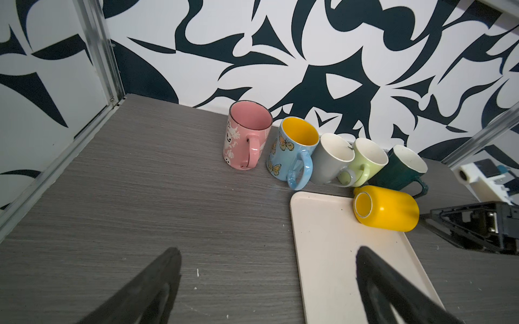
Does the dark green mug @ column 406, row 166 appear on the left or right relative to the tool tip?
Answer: right
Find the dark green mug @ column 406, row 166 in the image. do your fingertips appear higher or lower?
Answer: lower
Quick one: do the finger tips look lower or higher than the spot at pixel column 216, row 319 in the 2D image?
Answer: higher
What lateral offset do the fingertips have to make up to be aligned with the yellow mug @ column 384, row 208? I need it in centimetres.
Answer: right 23.5
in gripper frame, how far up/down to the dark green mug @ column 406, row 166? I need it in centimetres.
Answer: down 11.8
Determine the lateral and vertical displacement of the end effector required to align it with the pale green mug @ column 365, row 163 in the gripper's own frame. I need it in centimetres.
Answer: right 22.2, down 10.8
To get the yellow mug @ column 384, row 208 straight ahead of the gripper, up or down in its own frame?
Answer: down
